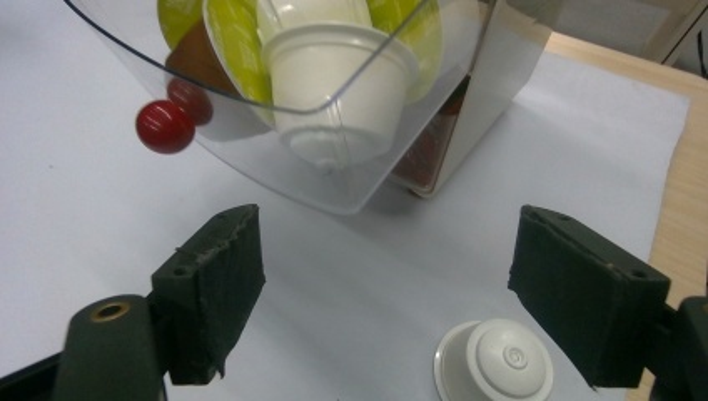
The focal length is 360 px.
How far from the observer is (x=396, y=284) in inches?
8.05

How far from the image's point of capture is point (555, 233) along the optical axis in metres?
0.081

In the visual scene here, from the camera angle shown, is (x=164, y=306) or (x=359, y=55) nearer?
(x=164, y=306)

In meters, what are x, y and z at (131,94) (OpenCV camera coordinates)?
(-0.183, -0.087, 0.297)

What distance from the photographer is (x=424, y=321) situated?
0.193m

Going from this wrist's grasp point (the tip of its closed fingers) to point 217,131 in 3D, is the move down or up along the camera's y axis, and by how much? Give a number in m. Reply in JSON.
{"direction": "up", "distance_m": 0.029}

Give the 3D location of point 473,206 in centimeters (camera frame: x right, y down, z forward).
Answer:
(7.9, 0.4, 23.9)

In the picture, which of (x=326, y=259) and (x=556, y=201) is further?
(x=556, y=201)

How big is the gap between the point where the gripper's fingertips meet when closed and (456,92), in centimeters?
8.1

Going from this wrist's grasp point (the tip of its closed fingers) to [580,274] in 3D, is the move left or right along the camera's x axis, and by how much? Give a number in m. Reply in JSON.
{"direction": "right", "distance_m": 0.037}

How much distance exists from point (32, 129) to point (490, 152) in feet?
1.121

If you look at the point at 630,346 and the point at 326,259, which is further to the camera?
the point at 326,259

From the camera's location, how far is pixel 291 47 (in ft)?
0.363

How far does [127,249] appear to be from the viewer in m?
0.212

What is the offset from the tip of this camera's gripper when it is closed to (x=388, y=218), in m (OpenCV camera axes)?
(0.013, 0.005, 0.119)

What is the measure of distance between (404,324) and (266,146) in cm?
12.7

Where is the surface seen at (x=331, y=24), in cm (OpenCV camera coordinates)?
(-0.6, -5.1, 10.5)

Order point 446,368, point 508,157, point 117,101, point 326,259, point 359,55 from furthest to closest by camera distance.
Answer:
point 117,101, point 508,157, point 326,259, point 446,368, point 359,55

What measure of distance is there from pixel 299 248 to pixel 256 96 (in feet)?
0.387

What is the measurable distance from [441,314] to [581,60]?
33.7 centimetres

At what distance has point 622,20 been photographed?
152.2cm

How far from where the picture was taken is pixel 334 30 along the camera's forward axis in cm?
10.6

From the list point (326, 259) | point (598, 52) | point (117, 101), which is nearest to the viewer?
point (326, 259)

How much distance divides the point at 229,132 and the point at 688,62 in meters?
2.015

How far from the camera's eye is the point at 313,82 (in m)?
0.107

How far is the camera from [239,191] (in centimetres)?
24.0

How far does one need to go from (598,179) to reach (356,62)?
233mm
